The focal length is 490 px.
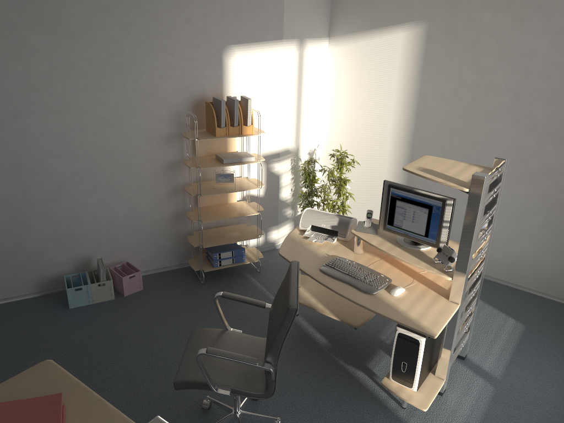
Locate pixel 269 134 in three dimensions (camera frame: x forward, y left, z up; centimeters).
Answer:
(479, 12, 75)

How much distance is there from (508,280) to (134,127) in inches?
148

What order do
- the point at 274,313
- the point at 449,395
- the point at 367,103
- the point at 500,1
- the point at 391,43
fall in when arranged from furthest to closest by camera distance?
the point at 367,103 > the point at 391,43 > the point at 500,1 > the point at 449,395 > the point at 274,313

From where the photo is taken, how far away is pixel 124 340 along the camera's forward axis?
3.76 meters

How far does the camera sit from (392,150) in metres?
5.04

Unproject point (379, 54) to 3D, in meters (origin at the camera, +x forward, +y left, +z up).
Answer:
(4.82, -0.96, 1.55)

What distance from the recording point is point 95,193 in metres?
4.23

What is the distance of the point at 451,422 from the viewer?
3.10 metres

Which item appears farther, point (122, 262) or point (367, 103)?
point (367, 103)

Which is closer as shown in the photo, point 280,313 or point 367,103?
point 280,313

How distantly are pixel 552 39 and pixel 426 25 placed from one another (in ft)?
3.48

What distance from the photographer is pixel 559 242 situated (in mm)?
4333

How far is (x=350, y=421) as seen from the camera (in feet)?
10.1

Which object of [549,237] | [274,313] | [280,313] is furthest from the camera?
[549,237]

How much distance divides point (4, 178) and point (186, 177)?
1.48 meters

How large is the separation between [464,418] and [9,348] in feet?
10.7

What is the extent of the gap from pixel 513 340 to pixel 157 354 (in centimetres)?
278

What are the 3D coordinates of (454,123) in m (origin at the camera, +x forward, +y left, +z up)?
(4.58, -1.62, 0.83)

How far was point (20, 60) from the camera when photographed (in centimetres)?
363

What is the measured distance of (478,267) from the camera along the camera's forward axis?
3.38 metres

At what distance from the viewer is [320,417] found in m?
3.11

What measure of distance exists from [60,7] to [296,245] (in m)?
2.50

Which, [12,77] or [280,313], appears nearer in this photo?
[280,313]
